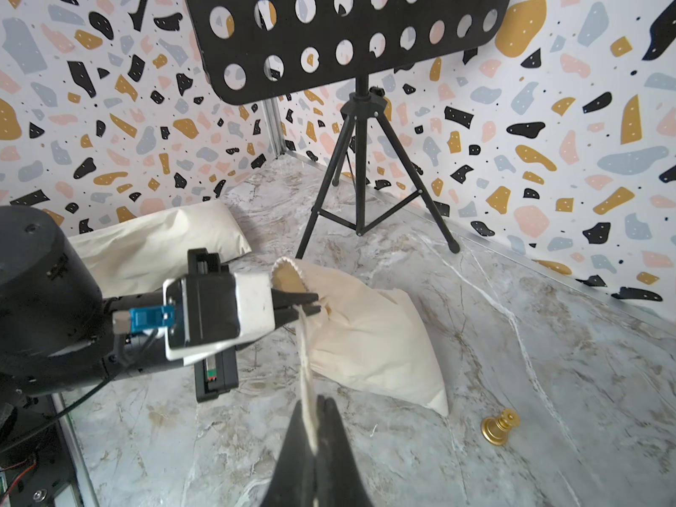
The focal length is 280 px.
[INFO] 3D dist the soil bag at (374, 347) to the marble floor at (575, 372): 0.314 metres.
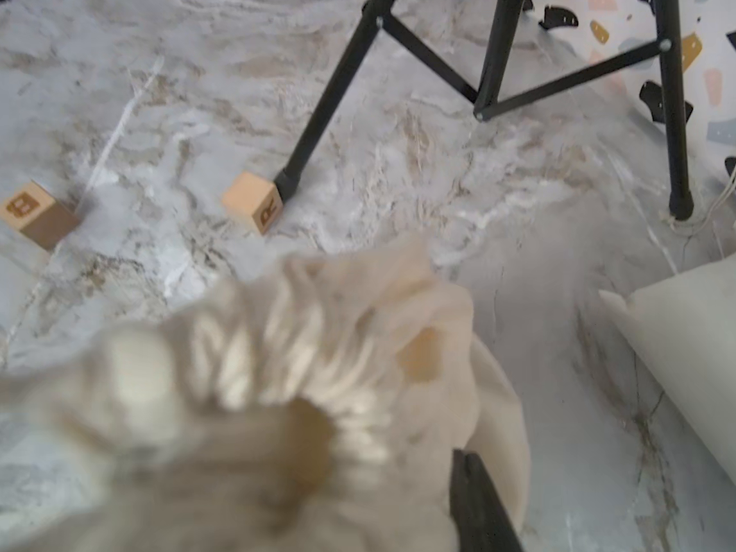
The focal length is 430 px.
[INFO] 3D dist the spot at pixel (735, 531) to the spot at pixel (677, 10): 0.303 metres.
